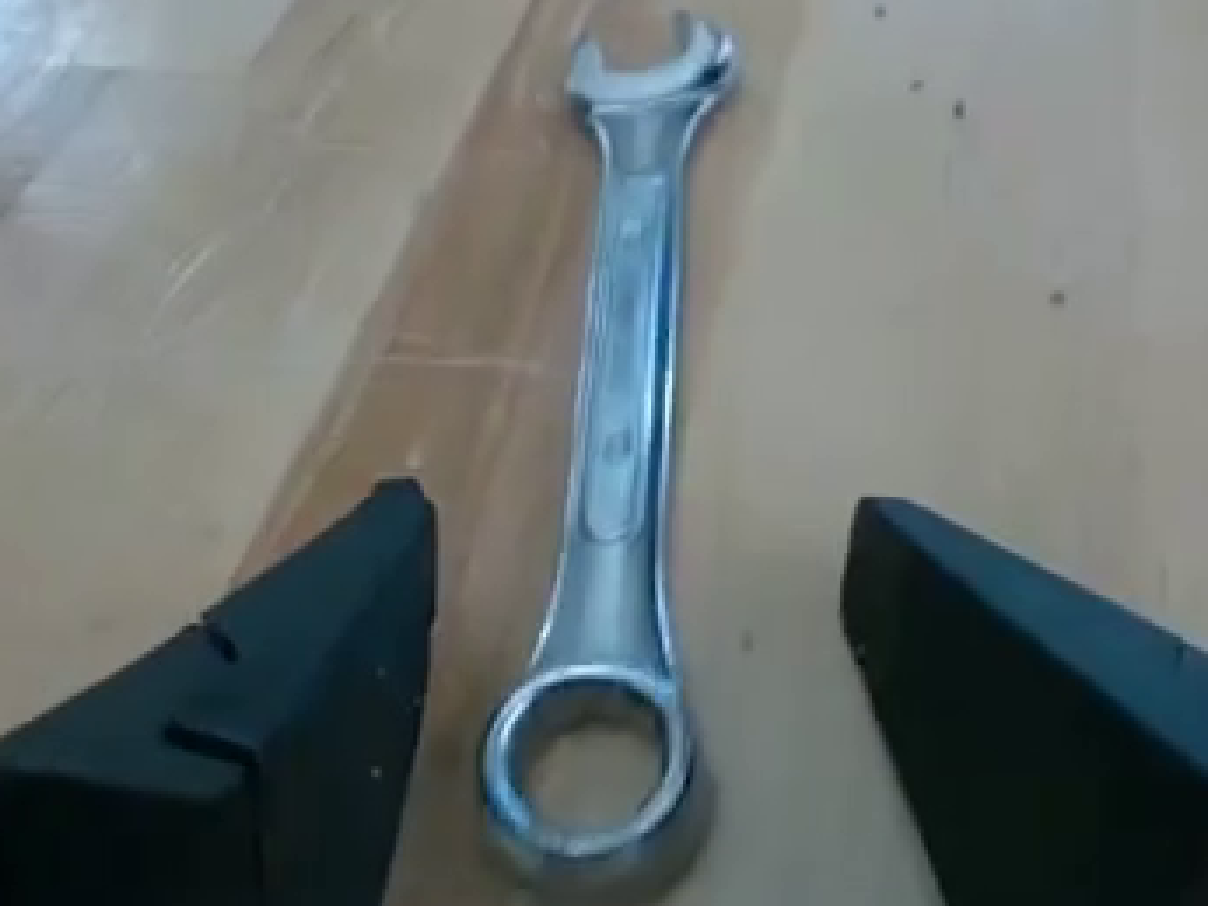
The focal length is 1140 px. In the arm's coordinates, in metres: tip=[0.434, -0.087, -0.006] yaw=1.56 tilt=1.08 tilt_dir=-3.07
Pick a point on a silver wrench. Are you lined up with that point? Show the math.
Silver wrench: pixel (621, 379)
Where the gripper would land if it went straight down: (652, 559)
Error right in the image: about -0.002 m
Error up in the image: about 0.022 m
Image right, in the arm's axes = (cos(yaw), sin(yaw)) = (cos(1.56), sin(1.56)) = (0.011, 1.000)
Image up, in the arm's axes = (-sin(yaw), cos(yaw)) = (-1.000, 0.011)
Move = error right * image right + error up * image up = -0.002 * (0.011, 1.000) + 0.022 * (-1.000, 0.011) = (-0.022, -0.002) m
Goal = tip + move = (0.434, -0.087) + (-0.022, -0.002) = (0.412, -0.089) m
Length of the move = sqrt((-0.022)^2 + (-0.002)^2) = 0.022 m
Lined up (within 0.02 m)? 0.022 >= 0.02, so no
